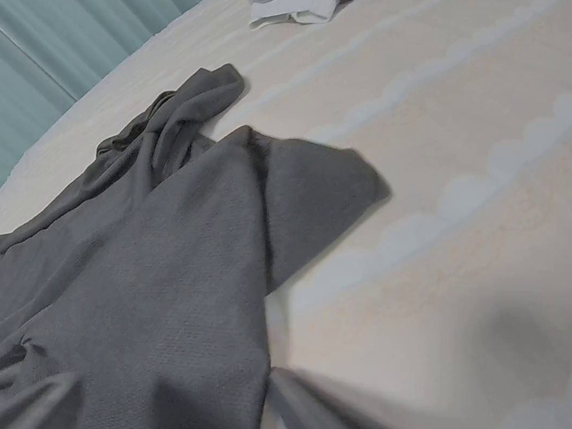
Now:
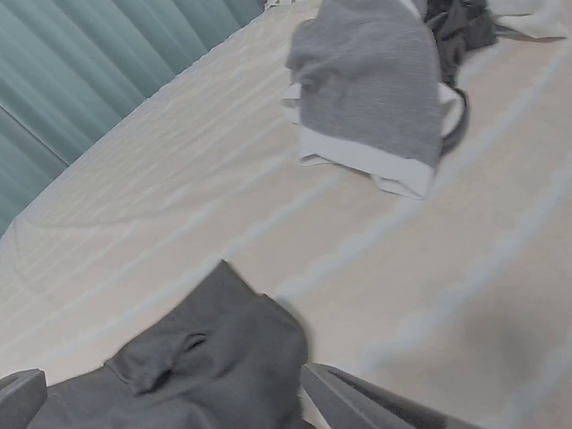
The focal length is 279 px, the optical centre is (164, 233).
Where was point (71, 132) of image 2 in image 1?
[83, 72]
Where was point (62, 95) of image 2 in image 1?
[76, 36]
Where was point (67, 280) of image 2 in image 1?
[63, 156]
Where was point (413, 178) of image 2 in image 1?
[318, 6]
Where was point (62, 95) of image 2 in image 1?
[77, 36]
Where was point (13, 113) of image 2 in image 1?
[30, 52]
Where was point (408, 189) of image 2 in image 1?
[317, 16]
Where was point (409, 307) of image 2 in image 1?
[301, 66]
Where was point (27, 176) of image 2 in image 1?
[40, 114]
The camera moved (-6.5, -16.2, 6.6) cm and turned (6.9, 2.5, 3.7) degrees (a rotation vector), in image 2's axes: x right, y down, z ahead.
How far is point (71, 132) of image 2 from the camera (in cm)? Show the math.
In image 1: (83, 72)
Lens distortion: too large to triangulate
Estimated depth ≈ 146.2 cm
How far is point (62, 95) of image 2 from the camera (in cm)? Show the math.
In image 1: (77, 36)
Lens distortion: too large to triangulate
Estimated depth ≈ 132.7 cm
